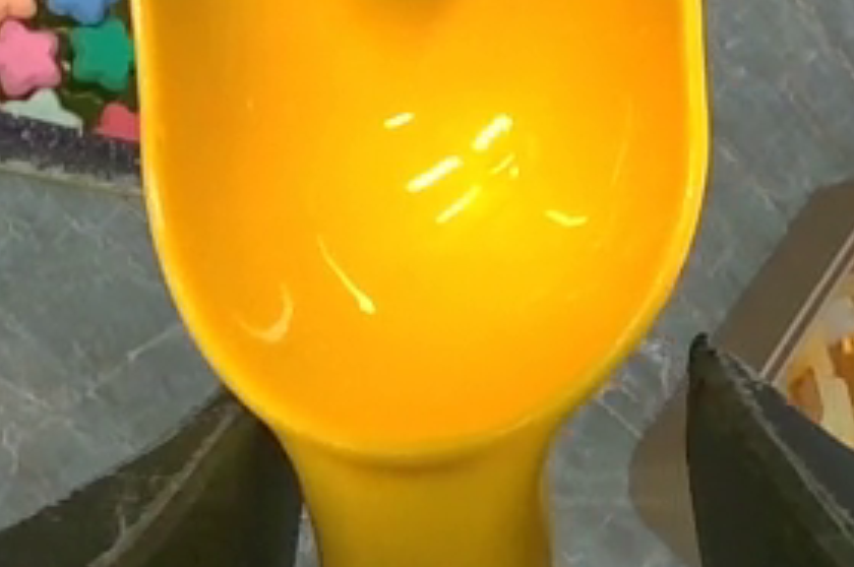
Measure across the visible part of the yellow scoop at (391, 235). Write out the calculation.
True span ≈ 5.6 cm
Edge pixels: (159, 254), (697, 212)
Span in the image = √((697 - 159)² + (254 - 212)²) = 540 px
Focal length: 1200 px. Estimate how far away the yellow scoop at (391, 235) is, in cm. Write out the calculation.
Depth = focal length × true span / span in the image = 1200 × 5.6 / 540 = 12.4 cm
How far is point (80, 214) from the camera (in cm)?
38.5
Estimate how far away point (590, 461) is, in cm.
45.0
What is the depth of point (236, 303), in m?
0.125
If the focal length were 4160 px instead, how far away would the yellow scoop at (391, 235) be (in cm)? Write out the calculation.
Depth = focal length × true span / span in the image = 4160 × 5.6 / 540 = 43.1 cm
